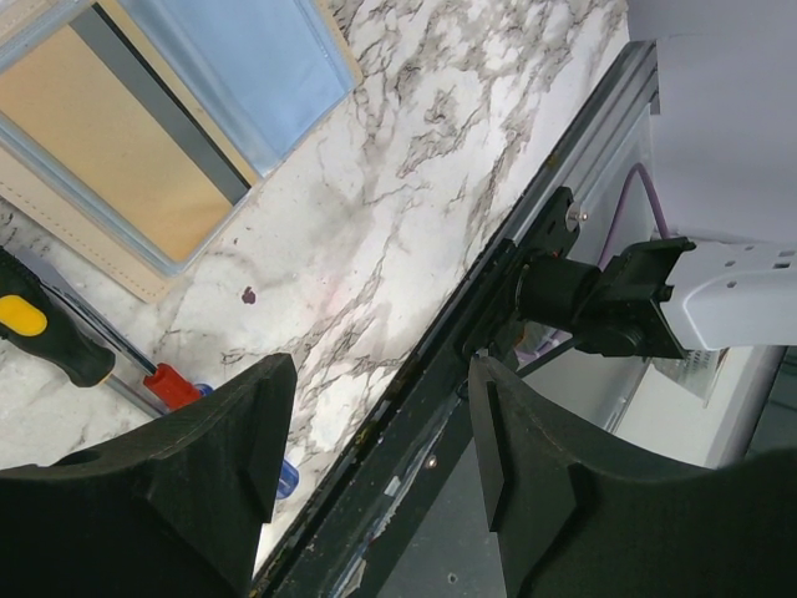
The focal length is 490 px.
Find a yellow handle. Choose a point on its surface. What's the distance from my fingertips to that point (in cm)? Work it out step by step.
Where the fingertips would meet: at (380, 367), depth ≈ 14.9 cm
Yellow handle: at (20, 317), depth ≈ 16.4 cm
Forward = object depth − fingertip depth = 16.4 − 14.9 = 1.5 cm
Right of the fingertips ≈ -12.3 cm
Down from the fingertips ≈ -1.5 cm
Distance = √(forward² + right² + down²) = √(1.5² + (-12.3)² + (-1.5)²) = 12.5 cm
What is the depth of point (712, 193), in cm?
62.6
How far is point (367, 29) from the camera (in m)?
0.261
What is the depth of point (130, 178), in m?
0.188
